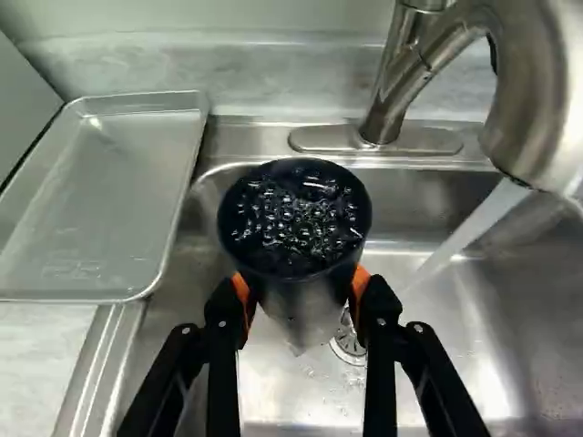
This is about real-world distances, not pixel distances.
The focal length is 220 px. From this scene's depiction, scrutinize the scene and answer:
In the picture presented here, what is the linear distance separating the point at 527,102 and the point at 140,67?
443mm

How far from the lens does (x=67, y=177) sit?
0.982ft

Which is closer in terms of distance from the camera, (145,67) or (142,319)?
(142,319)

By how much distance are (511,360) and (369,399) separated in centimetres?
44.4

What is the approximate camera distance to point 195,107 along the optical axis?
0.352 metres

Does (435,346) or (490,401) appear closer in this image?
(435,346)

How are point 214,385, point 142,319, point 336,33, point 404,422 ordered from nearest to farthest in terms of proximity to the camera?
point 214,385 → point 142,319 → point 336,33 → point 404,422

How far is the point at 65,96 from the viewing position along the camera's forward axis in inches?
13.45

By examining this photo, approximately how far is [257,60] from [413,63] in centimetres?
22.2

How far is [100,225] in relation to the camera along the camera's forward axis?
0.854 feet

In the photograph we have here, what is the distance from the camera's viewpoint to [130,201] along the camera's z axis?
0.276 m

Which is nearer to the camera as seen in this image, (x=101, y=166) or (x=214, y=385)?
(x=214, y=385)

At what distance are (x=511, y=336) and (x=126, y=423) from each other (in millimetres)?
519

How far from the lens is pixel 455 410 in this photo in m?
0.082

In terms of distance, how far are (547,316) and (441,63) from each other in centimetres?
39.3

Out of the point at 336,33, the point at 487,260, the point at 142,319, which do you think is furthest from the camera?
the point at 487,260

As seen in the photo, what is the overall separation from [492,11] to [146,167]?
1.216 ft

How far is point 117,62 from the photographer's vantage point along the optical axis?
311 millimetres

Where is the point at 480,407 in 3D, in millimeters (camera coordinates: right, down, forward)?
(293, 292, 342)

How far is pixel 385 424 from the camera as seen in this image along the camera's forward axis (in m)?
0.079

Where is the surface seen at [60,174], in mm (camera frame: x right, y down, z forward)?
(-338, -75, 299)

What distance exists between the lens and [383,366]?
3.93 inches

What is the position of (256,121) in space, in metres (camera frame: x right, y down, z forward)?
(-0.071, -0.173, 0.356)
